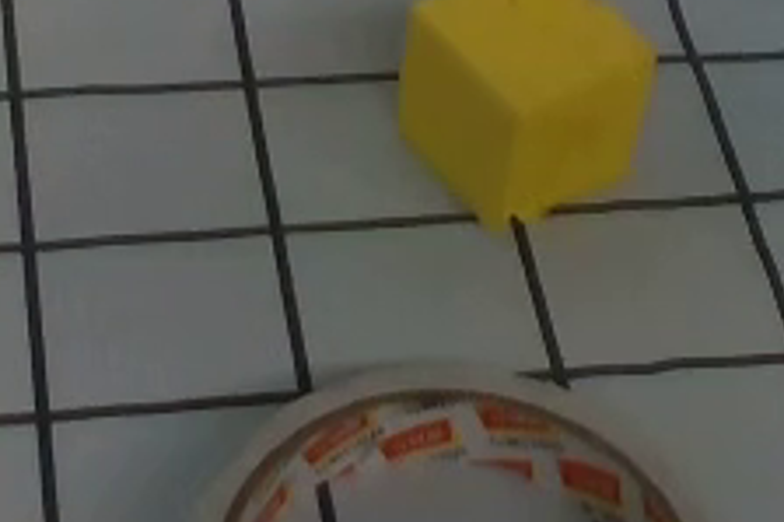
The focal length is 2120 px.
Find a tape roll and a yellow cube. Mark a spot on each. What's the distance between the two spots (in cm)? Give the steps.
Tape roll: pixel (439, 415), depth ≈ 38.4 cm
Yellow cube: pixel (526, 82), depth ≈ 41.0 cm
Offset in the image plane ≈ 6.5 cm
Depth offset = 41.0 - 38.4 = 2.6 cm
Straight-line distance = √(offset in the image plane² + depth offset²) = √(6.5² + 2.6²) = 7.0 cm
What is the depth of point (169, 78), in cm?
45.4
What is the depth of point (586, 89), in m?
0.411
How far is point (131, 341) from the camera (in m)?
0.407
